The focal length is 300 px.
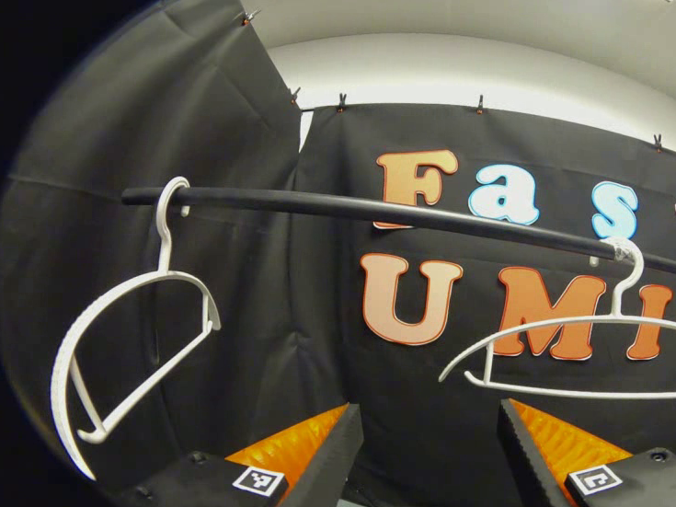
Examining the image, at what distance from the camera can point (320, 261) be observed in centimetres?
103.0

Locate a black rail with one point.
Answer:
(431, 217)

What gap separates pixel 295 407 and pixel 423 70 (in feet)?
5.17

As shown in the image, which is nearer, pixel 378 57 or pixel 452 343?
pixel 452 343

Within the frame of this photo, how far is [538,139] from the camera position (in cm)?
76.2

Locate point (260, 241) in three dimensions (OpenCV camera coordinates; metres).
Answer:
(-0.259, -0.047, 0.954)

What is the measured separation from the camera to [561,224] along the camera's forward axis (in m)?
0.69

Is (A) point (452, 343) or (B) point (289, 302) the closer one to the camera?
(A) point (452, 343)

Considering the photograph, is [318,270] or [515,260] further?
[318,270]

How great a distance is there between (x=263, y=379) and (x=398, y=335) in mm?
482

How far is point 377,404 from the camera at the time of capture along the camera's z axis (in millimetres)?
874

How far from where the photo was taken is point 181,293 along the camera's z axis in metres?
0.63

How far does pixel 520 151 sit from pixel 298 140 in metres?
0.84

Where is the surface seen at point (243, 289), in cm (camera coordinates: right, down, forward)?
(-29.5, 11.5, 86.5)

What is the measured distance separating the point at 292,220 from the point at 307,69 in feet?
3.25

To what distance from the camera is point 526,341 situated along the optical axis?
0.68m

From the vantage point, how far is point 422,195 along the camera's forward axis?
88.5 cm

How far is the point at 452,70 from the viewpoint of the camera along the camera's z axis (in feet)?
3.15
